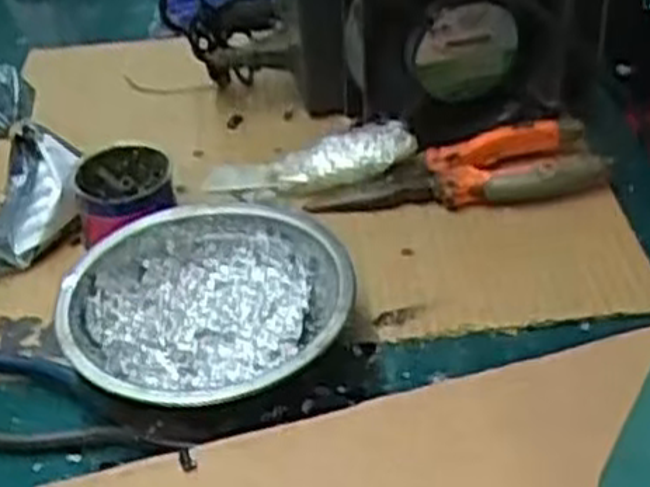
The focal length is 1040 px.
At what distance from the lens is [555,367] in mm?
402

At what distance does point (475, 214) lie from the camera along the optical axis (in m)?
0.545

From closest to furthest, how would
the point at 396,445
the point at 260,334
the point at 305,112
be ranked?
the point at 396,445 → the point at 260,334 → the point at 305,112

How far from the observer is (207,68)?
62.7cm

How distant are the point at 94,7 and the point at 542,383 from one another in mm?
578

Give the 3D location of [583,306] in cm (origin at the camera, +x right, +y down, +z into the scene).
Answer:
(11.7, 2.9, 47.7)

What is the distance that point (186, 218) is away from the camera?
0.492 meters

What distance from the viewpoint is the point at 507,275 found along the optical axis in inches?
19.85

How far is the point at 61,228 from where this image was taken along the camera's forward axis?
1.746ft

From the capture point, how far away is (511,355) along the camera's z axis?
476mm

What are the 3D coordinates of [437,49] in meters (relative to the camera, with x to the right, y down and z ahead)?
(0.059, -0.101, 0.545)

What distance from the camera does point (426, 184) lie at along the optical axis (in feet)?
1.847

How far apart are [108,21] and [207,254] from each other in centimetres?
39.5

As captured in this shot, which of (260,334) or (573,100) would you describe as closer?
(260,334)

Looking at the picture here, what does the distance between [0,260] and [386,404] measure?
0.239 meters

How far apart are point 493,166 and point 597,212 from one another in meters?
0.067

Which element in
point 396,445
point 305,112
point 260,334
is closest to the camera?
point 396,445

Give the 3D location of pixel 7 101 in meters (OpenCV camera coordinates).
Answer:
(-0.163, -0.073, 0.523)

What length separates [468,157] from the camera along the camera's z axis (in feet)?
1.841

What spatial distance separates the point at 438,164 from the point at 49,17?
1.467 feet

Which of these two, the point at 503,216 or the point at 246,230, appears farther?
the point at 503,216

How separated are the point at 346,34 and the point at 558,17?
5.06 inches
